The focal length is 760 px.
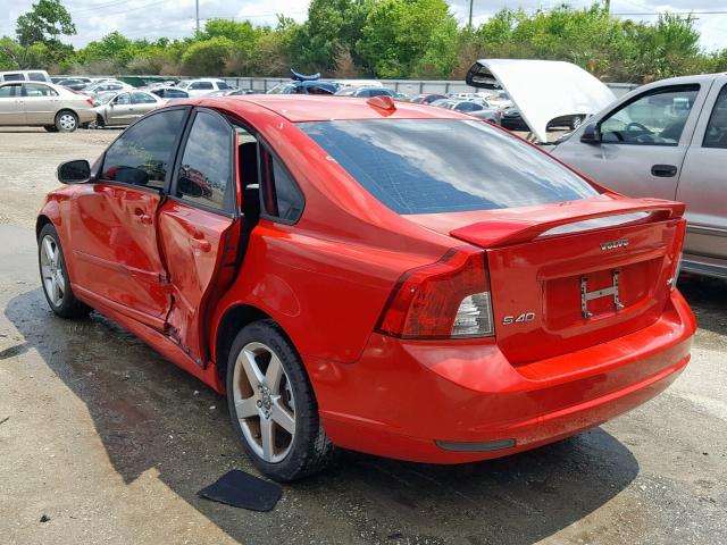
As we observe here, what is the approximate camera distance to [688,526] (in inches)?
117

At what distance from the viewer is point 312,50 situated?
7169 centimetres

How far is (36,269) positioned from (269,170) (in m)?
4.58

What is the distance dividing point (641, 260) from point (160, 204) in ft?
7.76

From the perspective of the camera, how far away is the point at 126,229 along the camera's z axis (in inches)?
167

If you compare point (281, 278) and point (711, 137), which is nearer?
point (281, 278)

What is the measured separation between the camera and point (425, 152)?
11.3 feet

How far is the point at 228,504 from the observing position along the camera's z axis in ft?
10.1

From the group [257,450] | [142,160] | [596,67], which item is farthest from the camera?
[596,67]

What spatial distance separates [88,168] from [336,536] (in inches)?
121

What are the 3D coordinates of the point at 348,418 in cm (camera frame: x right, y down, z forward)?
(-6, 53, 277)

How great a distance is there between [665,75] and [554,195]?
47.5 meters

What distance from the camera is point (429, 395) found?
99.9 inches

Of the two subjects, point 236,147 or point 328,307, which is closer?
point 328,307

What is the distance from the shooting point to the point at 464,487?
10.6ft

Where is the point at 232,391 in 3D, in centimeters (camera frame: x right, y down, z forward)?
(-60, 54, 345)

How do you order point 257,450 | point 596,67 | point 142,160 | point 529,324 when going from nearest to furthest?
1. point 529,324
2. point 257,450
3. point 142,160
4. point 596,67

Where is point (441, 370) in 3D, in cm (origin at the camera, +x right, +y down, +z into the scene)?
(26, 33, 252)

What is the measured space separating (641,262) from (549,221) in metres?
0.68

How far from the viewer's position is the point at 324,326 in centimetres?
280

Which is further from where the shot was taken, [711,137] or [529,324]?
[711,137]

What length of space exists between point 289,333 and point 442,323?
27.1 inches

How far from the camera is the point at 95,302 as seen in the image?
4.75 m
